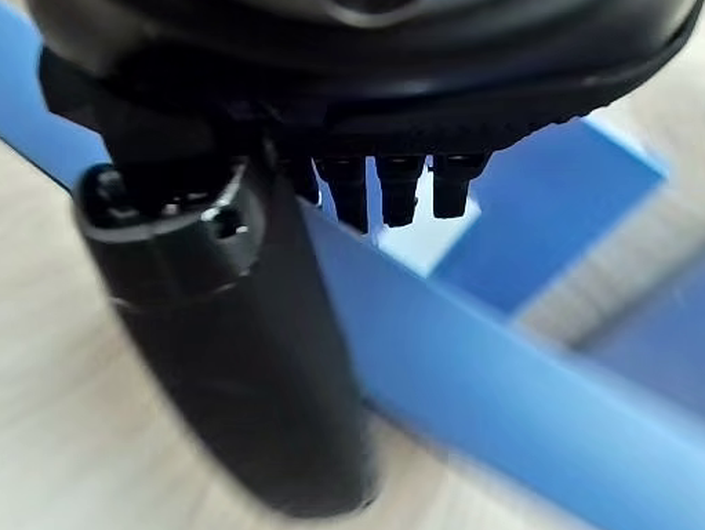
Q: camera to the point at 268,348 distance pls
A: Relative to the camera, the point at 268,348 sits at a depth of 6.1 cm.
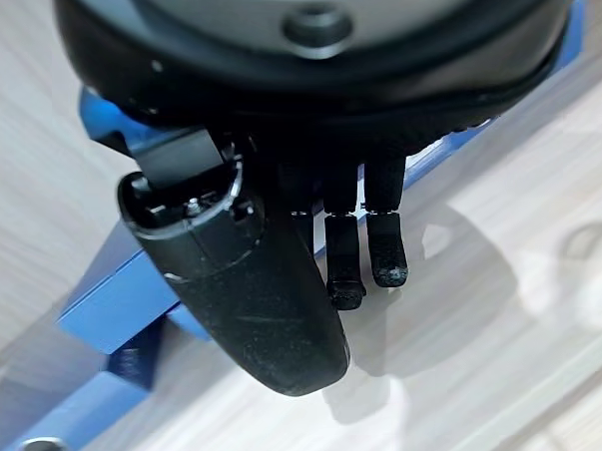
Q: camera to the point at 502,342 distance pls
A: Relative to the camera, the point at 502,342 sits at a depth of 10.5 cm.
